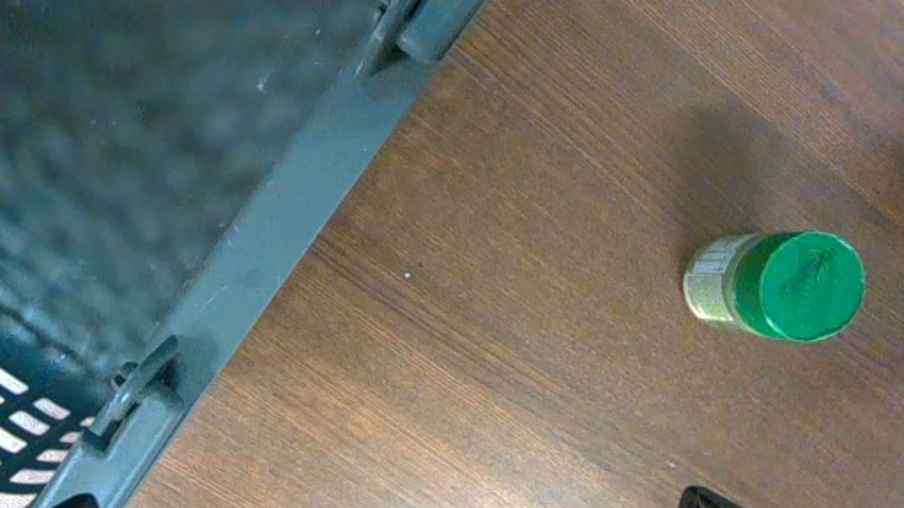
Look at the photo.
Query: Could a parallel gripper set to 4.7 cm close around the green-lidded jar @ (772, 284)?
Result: no
